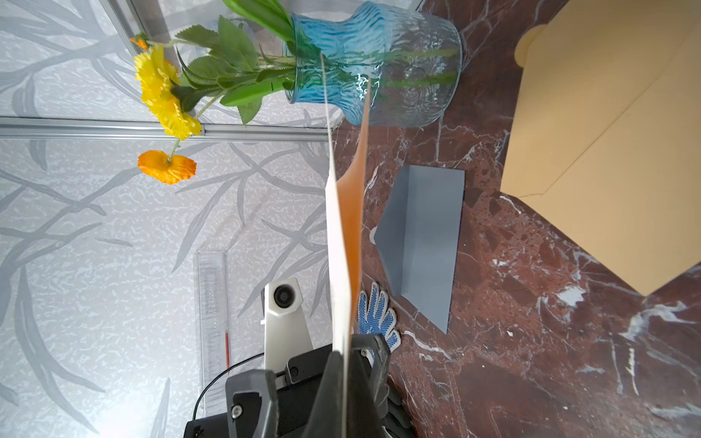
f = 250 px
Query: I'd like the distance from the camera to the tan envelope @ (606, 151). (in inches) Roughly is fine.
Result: 7 inches
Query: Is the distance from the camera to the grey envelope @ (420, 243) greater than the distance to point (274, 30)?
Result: yes
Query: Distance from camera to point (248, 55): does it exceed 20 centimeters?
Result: yes
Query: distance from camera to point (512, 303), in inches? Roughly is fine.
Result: 10 inches
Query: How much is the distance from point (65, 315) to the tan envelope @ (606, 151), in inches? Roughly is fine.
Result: 36 inches
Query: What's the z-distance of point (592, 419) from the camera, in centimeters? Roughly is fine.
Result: 21 centimeters
